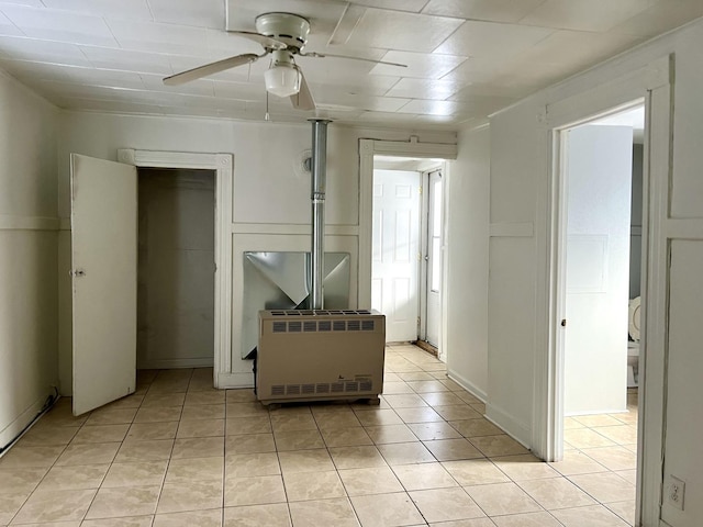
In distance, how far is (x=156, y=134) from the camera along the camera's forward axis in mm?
4246

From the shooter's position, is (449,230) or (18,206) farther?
(449,230)

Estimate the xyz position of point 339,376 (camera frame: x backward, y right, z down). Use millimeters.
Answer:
(-4031, -86, 842)

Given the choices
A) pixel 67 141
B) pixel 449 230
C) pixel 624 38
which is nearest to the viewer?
pixel 624 38

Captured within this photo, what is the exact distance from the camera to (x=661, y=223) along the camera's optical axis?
7.57ft

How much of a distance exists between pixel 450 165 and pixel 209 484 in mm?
3338

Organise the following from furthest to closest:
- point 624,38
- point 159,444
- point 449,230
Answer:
point 449,230 > point 159,444 > point 624,38

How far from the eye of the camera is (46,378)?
391 centimetres

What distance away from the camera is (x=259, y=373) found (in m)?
3.90

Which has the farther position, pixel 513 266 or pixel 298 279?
pixel 298 279

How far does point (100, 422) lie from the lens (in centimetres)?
365

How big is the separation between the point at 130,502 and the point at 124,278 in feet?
6.54

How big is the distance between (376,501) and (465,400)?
1.82 meters

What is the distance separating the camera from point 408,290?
627 cm

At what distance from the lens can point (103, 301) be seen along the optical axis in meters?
3.92

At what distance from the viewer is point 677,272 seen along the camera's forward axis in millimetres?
2234

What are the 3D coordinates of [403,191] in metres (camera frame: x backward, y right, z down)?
(-6.18, 0.60, -0.82)

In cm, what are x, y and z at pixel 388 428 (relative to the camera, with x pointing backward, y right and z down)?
(-362, 25, 111)

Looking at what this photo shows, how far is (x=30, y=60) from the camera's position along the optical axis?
9.48ft

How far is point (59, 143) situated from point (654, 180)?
400 centimetres

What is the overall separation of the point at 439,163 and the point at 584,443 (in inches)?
126

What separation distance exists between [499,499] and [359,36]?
230 centimetres

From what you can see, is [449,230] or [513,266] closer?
[513,266]
